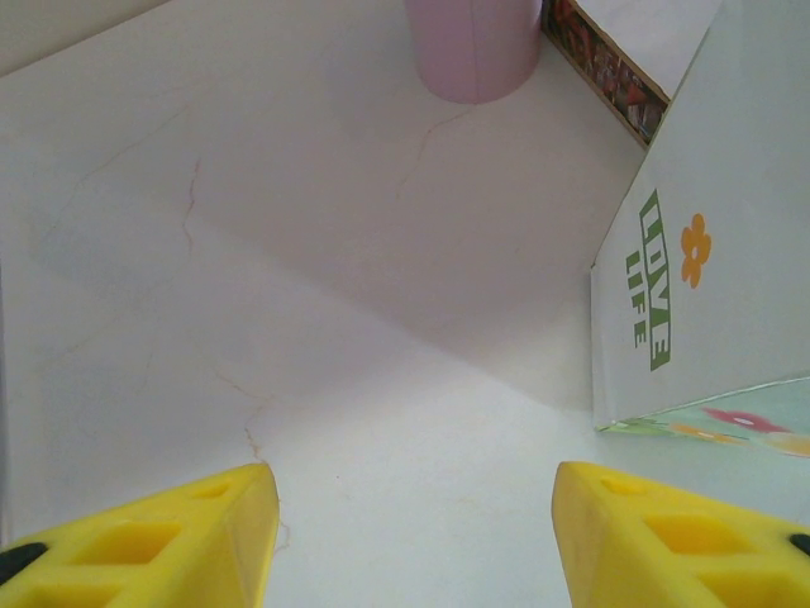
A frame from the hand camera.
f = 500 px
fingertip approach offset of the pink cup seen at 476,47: 33.5cm.
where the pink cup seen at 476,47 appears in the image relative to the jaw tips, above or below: Above.
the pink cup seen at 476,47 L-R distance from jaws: Right 4.7cm.
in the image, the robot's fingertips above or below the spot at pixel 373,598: Above.
